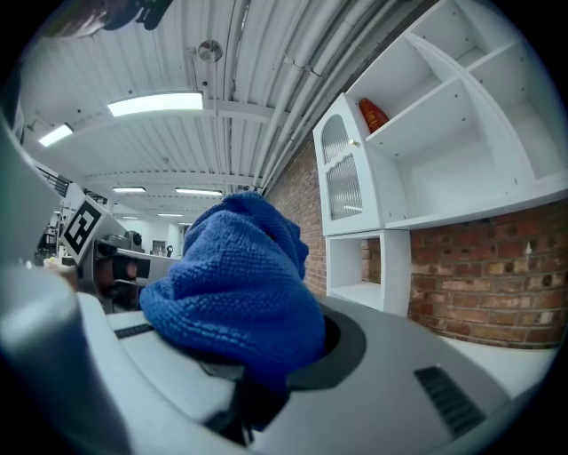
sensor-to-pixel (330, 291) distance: 0.6 m.
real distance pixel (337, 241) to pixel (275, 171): 2.2 m.
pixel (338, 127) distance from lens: 0.5 m.
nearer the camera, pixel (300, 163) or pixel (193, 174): Pixel (300, 163).
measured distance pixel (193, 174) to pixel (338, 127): 3.5 m.
